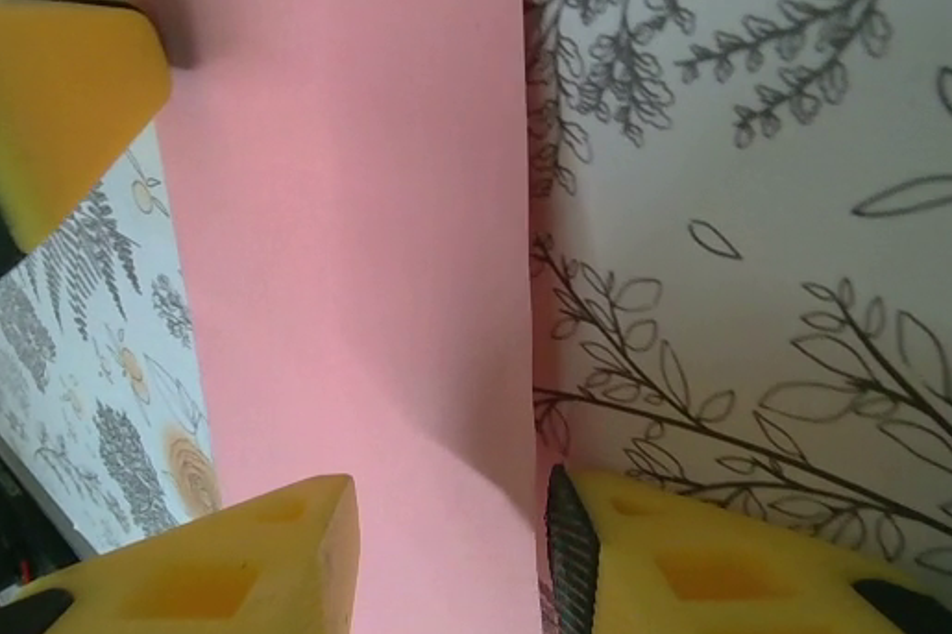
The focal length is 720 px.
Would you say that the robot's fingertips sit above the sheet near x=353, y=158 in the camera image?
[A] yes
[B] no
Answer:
B
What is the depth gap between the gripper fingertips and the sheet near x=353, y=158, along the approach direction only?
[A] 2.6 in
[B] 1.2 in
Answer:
B
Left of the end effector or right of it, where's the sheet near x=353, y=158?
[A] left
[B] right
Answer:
A
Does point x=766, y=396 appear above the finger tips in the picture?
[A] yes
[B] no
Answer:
A
